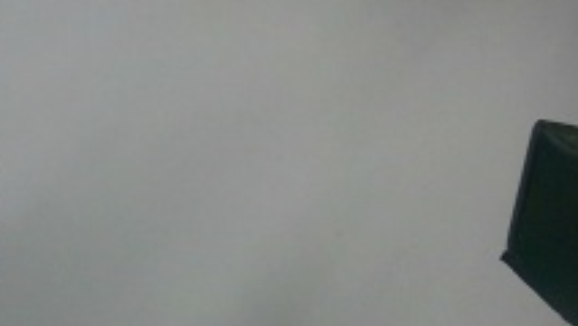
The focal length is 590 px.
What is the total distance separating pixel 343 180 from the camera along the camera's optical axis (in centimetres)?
22.4

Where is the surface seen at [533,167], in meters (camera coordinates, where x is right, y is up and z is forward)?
(0.035, -0.001, 0.090)

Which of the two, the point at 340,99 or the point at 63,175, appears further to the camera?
the point at 340,99

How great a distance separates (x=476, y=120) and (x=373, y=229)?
0.253 feet

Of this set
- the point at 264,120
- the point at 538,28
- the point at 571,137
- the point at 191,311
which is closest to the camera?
the point at 571,137

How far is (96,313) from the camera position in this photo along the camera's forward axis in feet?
0.564

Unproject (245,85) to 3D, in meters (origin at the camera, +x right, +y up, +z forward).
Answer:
(-0.018, 0.031, 0.241)

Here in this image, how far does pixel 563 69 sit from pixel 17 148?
243 millimetres

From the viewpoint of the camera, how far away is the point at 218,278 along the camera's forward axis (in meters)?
0.189

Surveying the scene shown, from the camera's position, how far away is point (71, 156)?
0.663 feet

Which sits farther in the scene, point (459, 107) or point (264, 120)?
point (459, 107)

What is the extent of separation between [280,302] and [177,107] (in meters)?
0.086

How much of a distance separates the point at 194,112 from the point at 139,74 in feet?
0.092

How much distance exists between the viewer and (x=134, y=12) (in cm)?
25.1

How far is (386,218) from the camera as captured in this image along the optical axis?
0.716 ft

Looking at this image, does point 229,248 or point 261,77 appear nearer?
point 229,248

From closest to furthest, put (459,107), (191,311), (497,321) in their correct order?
(191,311) → (497,321) → (459,107)

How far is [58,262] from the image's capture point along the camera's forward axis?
0.584 feet

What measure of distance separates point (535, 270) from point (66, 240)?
142mm

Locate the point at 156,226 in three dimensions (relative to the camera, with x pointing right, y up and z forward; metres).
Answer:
(-0.045, -0.021, 0.194)

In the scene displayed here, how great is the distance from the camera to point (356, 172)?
0.228m

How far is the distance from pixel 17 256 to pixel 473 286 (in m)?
0.152

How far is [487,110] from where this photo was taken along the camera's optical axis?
0.264 metres
